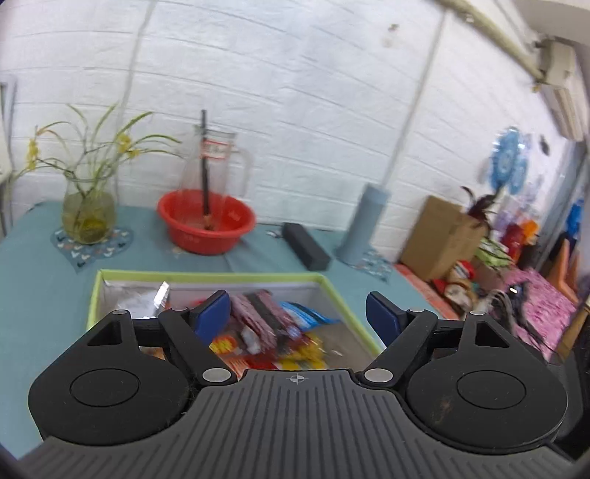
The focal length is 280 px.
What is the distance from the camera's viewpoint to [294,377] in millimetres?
60

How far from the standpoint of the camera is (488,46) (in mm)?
625

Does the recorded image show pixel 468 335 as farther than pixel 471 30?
No

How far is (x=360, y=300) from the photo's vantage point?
1.668 feet

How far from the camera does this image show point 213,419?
1.72 inches

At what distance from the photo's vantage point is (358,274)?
1.947 feet

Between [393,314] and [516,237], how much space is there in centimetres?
167.8

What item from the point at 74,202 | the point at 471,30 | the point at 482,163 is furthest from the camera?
the point at 482,163

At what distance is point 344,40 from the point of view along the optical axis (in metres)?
0.506

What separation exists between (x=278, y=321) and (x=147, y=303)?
128 mm

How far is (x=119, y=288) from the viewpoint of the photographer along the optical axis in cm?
24.8

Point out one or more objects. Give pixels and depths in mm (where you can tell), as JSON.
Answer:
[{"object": "red bowl", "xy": [207, 221], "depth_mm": 508}, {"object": "clear glass jug", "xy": [218, 166]}, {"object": "teal bench", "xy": [37, 287]}, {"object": "blurred dark red wrapper", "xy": [258, 321], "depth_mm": 253}, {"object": "upright grey-blue cylinder", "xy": [365, 225], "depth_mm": 585}, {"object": "white brick wall", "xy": [295, 92], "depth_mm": 537}]

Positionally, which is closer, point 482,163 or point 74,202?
point 74,202

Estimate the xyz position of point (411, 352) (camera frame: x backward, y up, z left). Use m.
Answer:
(-0.068, -0.035, -0.031)

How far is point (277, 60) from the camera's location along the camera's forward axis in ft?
1.592

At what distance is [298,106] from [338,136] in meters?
0.129

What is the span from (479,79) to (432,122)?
294 millimetres

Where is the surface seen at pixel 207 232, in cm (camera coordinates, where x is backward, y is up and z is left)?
(-42.9, -0.1, 15.2)
